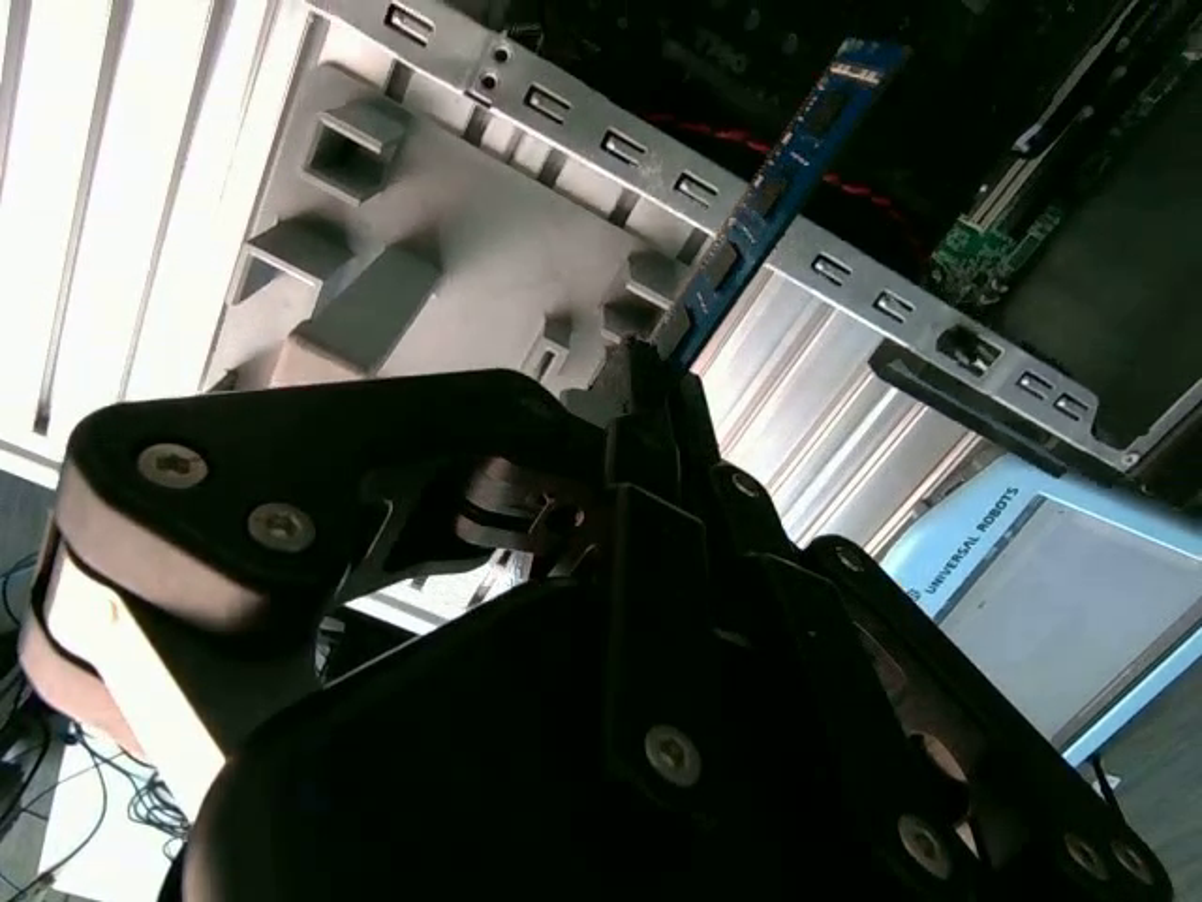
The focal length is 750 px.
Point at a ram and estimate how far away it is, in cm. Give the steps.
Position in the image: (780, 179)
Endpoints: (665, 351), (879, 42)
Span in the image = sqrt((879 - 665)^2 + (351 - 42)^2) = 376 px
Physical span ≈ 7.2 cm
Depth = focal length * physical span / span in the image = 750 * 7.2 / 376 = 14.4 cm
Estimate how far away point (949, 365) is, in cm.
22.1
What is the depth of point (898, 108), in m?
0.33
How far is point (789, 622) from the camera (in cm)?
9.1
